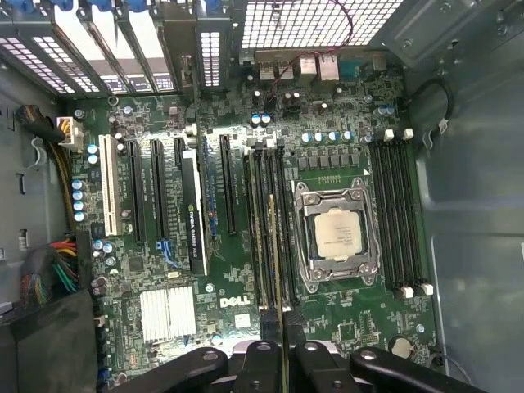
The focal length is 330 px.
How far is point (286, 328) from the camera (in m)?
0.140
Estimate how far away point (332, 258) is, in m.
0.297
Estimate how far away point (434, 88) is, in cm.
28.4
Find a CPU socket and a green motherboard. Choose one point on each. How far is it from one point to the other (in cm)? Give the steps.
CPU socket: pixel (337, 243), depth ~ 29.7 cm
Green motherboard: pixel (355, 311), depth ~ 30.2 cm
Gap in the image plane ~ 6.7 cm
Depth gap = 30.2 - 29.7 = 0.5 cm
Straight-line distance = sqrt(gap in the image plane**2 + depth gap**2) = sqrt(6.7**2 + 0.5**2) = 6.7 cm
